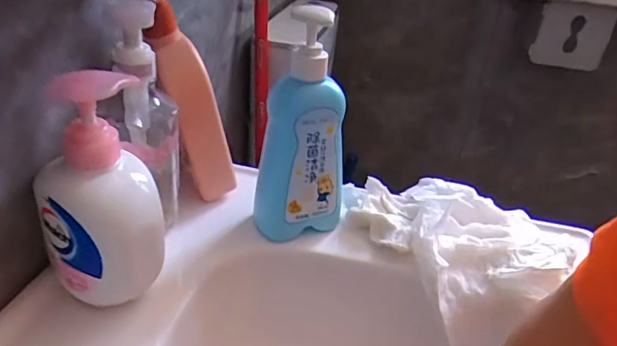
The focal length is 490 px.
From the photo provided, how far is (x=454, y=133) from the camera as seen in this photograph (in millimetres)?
1516

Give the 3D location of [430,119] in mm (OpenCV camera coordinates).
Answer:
(360, -158, 1446)

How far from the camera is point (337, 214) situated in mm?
482

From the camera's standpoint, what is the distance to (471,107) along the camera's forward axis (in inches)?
48.09

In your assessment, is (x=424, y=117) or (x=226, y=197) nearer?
(x=226, y=197)

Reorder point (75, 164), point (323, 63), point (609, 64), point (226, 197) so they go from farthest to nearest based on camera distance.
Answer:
point (609, 64) → point (226, 197) → point (323, 63) → point (75, 164)

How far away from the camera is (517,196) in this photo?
54.35 inches

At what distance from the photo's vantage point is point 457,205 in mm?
481

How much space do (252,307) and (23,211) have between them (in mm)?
213

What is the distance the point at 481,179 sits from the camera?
1.378 meters

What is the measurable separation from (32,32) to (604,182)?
4.549 feet

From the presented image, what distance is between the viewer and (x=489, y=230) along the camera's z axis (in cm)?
46.9

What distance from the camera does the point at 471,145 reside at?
1311mm

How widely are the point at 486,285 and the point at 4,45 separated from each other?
0.409m

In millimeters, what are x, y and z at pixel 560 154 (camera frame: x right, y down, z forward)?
(656, -50, 1275)

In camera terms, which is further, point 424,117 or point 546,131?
point 424,117

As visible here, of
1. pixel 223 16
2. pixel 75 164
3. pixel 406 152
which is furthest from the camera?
pixel 406 152

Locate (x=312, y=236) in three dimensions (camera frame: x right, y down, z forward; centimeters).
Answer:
(0.4, 6.1, 47.1)

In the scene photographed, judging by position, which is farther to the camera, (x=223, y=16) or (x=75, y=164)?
(x=223, y=16)

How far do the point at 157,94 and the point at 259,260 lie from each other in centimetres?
17.7

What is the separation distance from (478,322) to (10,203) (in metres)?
0.377

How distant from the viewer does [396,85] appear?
137.7 centimetres

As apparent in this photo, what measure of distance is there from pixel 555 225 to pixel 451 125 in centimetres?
100.8
